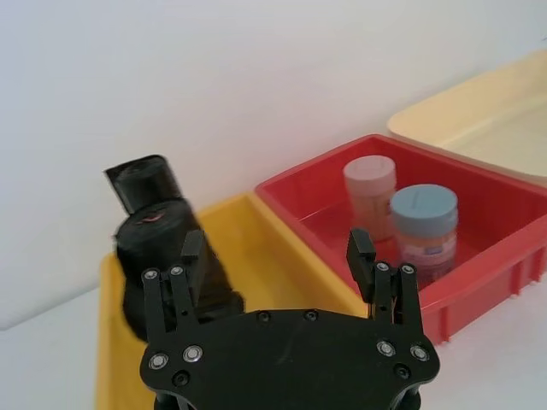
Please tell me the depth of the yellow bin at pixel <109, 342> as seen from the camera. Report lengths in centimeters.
27.1 centimeters
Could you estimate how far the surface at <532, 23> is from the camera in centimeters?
63.2 centimeters
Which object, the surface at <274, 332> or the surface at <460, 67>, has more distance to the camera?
the surface at <460, 67>
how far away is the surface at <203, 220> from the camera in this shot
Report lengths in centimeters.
38.9 centimeters
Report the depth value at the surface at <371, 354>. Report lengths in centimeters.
10.3 centimeters
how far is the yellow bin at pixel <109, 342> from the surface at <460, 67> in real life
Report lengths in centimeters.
66.9 centimeters
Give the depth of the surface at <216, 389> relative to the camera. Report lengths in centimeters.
9.3 centimeters
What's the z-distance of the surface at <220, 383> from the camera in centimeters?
9.4 centimeters
